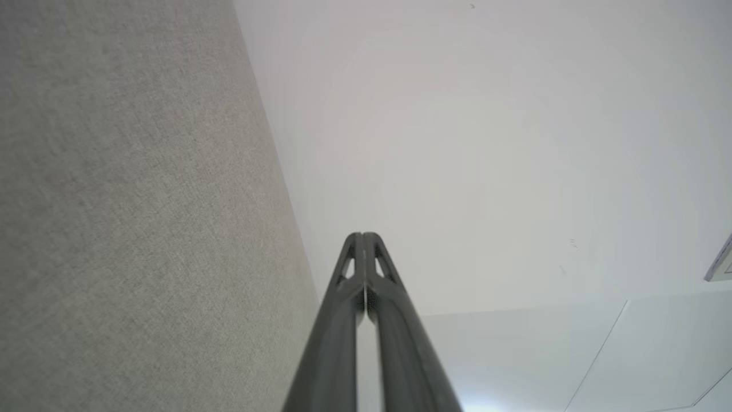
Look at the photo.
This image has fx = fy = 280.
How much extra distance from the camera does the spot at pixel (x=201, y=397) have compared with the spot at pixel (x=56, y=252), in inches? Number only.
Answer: 3.0
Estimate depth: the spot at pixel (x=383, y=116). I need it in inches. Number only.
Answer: 20.3
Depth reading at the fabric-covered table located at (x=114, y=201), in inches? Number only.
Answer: 5.7
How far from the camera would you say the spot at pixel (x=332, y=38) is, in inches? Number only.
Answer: 18.7
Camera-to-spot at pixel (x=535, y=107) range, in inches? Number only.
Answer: 18.4
